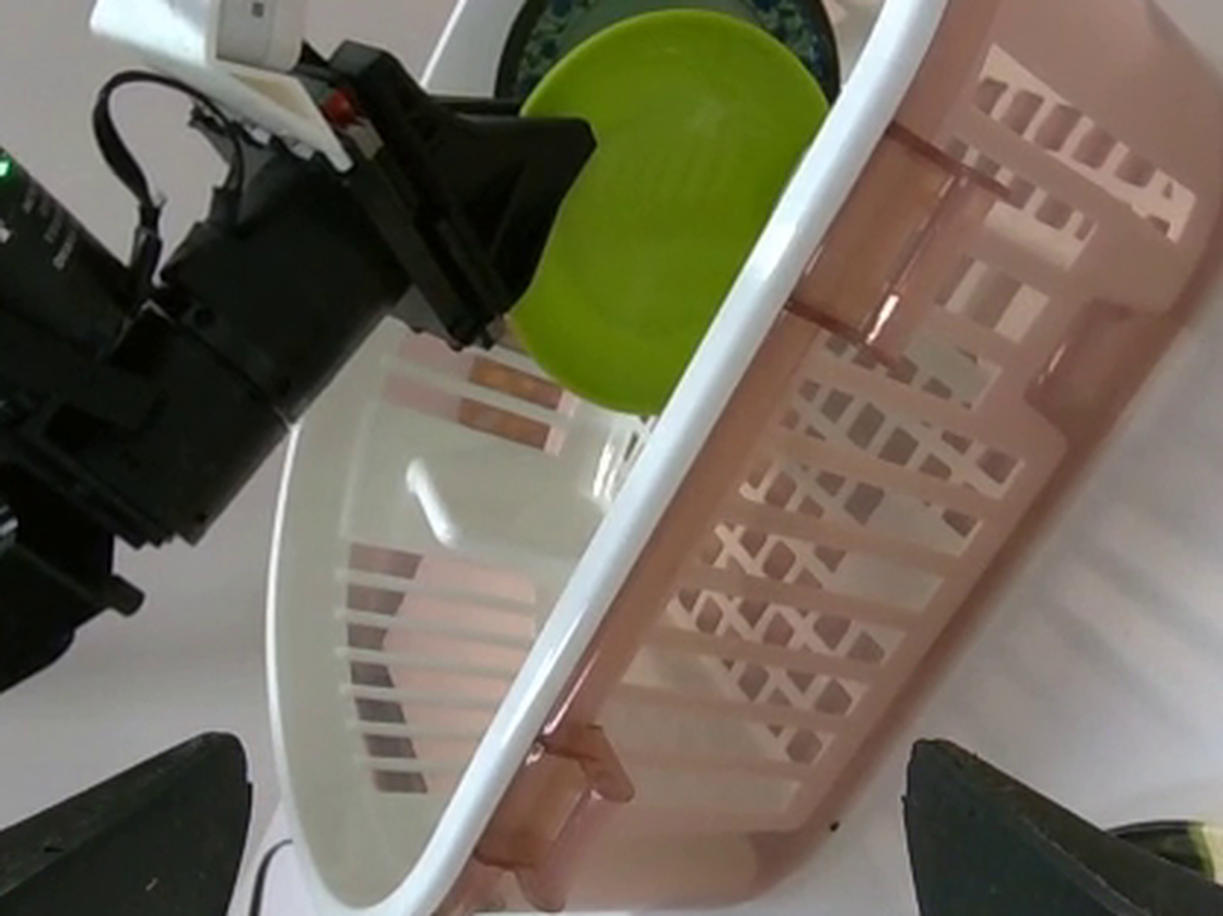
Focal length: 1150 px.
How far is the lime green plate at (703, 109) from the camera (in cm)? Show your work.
Actual size ≈ 13.9 cm
Edge pixels: (536, 362), (727, 16)
Size in pixels = √((727 − 536)² + (362 − 16)²) = 395 px
Depth = focal length × actual size ÷ size in pixels = 1150 × 13.9 ÷ 395 = 40.5 cm
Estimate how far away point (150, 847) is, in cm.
11.9
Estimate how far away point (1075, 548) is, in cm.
37.5
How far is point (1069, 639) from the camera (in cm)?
36.9
